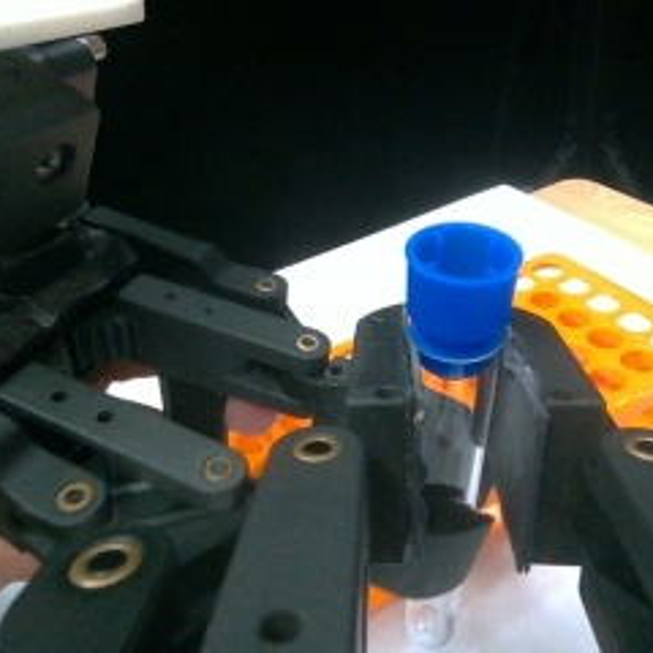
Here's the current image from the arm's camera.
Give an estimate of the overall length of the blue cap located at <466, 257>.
1.9 centimetres
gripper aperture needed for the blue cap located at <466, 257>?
1.2 centimetres
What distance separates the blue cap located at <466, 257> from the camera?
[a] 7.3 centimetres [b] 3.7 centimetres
a
